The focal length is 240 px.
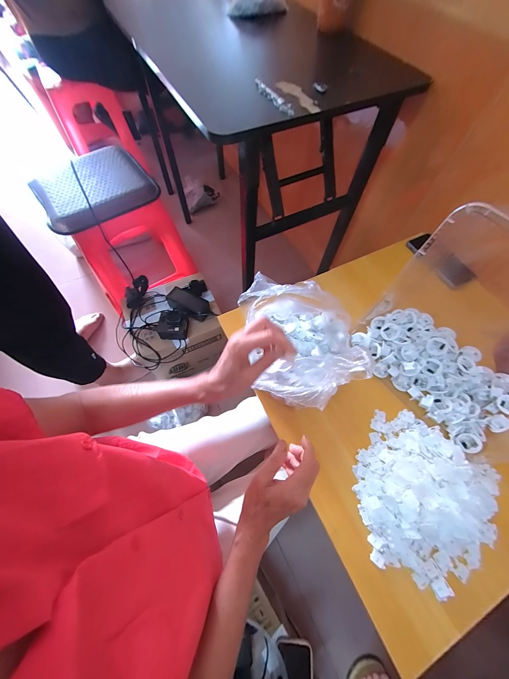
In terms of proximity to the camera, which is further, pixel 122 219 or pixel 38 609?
pixel 122 219

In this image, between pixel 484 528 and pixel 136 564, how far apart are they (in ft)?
1.610

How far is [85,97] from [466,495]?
222.9 cm

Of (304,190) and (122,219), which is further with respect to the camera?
(304,190)

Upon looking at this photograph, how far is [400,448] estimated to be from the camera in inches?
16.07

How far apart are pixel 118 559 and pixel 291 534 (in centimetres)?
72.6

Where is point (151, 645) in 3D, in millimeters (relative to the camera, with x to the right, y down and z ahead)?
(-82, 244, 193)

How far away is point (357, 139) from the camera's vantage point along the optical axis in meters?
1.154

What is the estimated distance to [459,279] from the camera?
0.567 meters

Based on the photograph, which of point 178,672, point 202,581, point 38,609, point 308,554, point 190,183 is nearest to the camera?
point 38,609

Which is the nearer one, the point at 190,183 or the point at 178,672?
the point at 178,672

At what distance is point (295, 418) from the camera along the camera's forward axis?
0.443 m

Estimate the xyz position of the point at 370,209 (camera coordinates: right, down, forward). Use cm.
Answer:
(39.7, -44.6, 83.0)

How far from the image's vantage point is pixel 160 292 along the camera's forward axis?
811mm

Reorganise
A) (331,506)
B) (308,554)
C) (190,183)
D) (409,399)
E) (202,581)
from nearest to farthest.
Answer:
(202,581)
(331,506)
(409,399)
(308,554)
(190,183)

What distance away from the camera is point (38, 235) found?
107.9 centimetres

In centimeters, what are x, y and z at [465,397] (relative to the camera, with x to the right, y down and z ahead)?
(37.8, 10.4, 43.5)

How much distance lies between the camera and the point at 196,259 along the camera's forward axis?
4.854 feet

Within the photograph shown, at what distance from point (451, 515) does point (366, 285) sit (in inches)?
17.21

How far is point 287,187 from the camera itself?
1.158m

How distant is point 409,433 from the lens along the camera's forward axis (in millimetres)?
418

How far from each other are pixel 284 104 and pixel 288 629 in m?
1.172

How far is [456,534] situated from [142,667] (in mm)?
426
